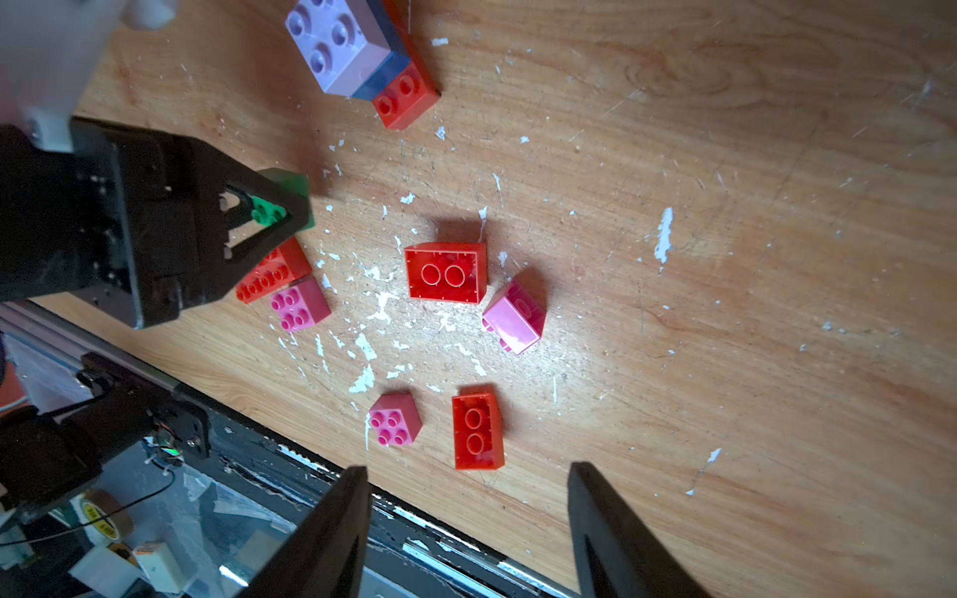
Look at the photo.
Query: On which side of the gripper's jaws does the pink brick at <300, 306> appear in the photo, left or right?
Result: left
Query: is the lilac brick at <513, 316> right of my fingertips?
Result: yes
